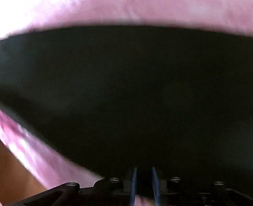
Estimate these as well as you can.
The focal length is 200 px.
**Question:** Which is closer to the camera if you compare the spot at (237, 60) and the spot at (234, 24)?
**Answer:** the spot at (237, 60)

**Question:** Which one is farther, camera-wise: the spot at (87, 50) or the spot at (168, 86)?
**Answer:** the spot at (87, 50)

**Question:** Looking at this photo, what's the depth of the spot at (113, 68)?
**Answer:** approximately 18.3 cm

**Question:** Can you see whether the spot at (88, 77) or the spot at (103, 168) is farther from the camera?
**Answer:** the spot at (88, 77)

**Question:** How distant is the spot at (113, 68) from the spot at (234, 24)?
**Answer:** approximately 18.2 cm

